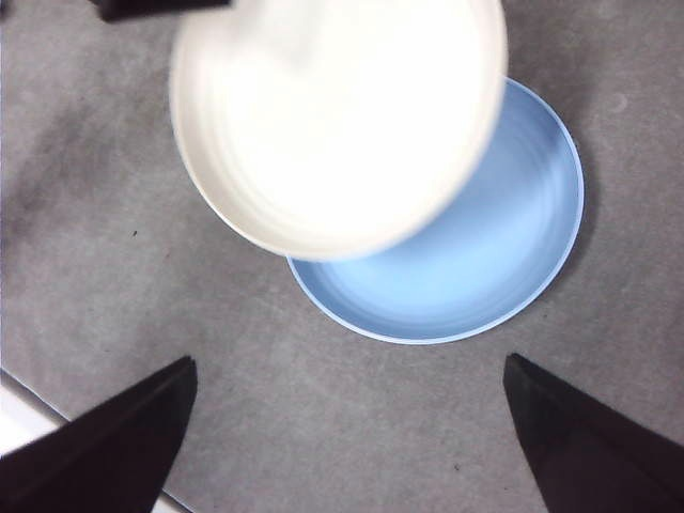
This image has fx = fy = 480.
**Question:** Break down the path from the hand to the white plate at (337, 123) into its three gripper-frame parts.
(1) left 0.8 cm, then down 4.3 cm, then forward 18.0 cm
(2) left 0.8 cm, then up 4.3 cm, then forward 18.0 cm
**Answer:** (2)

**Question:** Sideways move to line up with the blue plate at (481, 251), please.
(1) right 8.6 cm
(2) left 8.6 cm
**Answer:** (1)

**Question:** What distance along the pointing axis separates the jaws from the blue plate at (481, 251)?
(1) 19.2 cm
(2) 5.2 cm
(3) 10.0 cm
(4) 37.0 cm
**Answer:** (1)

